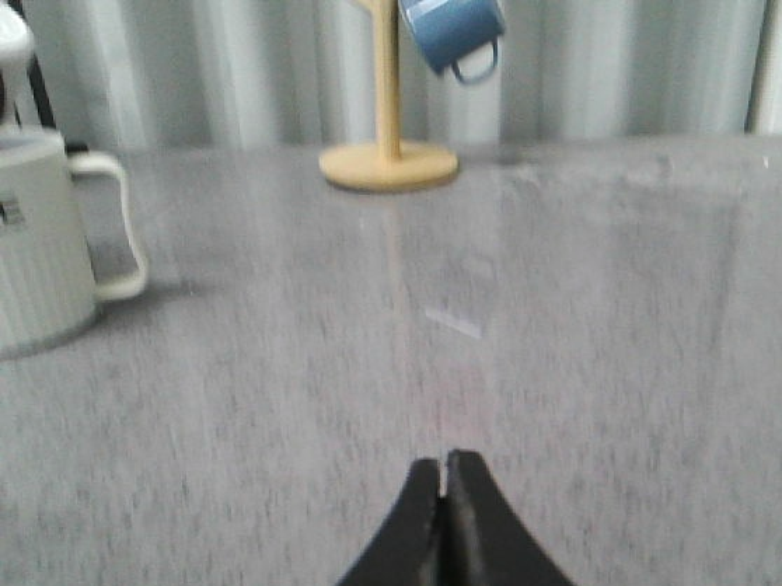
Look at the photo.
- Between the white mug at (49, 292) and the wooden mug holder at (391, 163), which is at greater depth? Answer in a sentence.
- The wooden mug holder is the more distant one.
